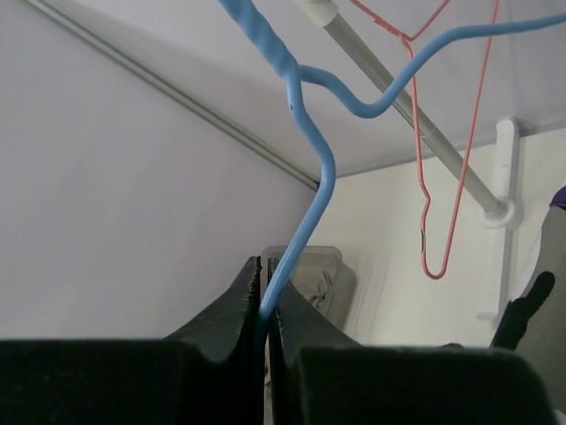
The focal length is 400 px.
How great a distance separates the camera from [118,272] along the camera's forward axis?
839 millimetres

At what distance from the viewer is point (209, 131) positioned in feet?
3.267

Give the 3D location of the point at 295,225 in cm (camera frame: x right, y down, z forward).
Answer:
(3.5, 3.5, 112.4)

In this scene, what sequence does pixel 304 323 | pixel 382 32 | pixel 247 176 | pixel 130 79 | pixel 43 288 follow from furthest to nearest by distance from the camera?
pixel 247 176 → pixel 130 79 → pixel 43 288 → pixel 382 32 → pixel 304 323

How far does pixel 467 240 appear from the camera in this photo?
2.220 feet

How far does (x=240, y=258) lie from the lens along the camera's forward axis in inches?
39.89

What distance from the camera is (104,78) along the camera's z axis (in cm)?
85.8

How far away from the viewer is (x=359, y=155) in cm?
95.8

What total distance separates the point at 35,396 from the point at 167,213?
918 millimetres

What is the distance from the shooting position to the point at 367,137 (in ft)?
2.883

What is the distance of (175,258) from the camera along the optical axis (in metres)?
0.915

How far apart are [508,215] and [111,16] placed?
2.688ft

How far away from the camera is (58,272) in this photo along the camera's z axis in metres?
0.774

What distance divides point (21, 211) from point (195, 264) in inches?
14.92

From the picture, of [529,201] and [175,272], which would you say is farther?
[175,272]

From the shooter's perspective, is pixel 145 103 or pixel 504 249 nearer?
pixel 504 249

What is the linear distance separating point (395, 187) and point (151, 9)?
612 mm

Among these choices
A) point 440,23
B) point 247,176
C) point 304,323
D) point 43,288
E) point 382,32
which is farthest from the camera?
point 247,176

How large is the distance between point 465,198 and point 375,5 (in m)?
0.370

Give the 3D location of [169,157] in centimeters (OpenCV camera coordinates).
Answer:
(-26.9, -13.0, 92.9)

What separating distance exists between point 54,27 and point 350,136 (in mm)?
678

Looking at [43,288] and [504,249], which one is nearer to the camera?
[504,249]

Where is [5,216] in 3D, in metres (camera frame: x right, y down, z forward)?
(-0.529, 0.007, 0.731)
